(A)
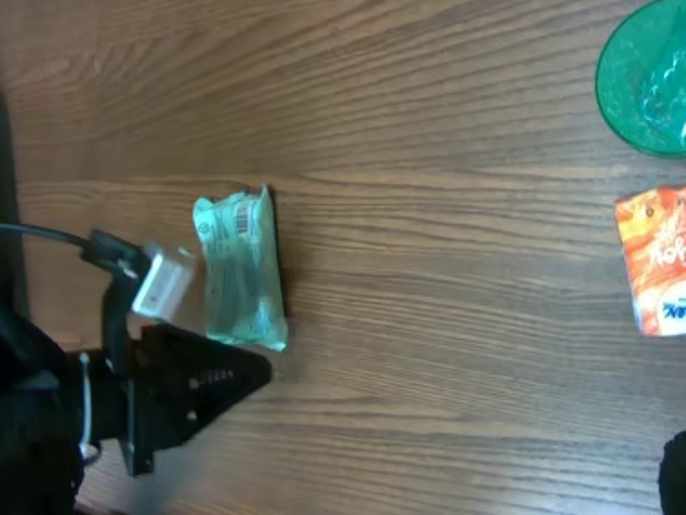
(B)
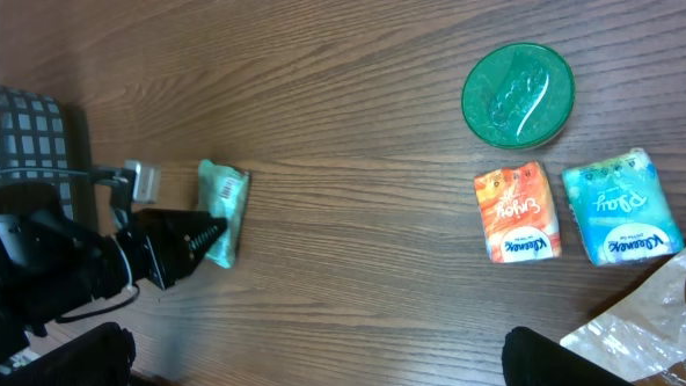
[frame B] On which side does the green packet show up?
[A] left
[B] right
A
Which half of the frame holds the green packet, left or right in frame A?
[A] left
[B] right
A
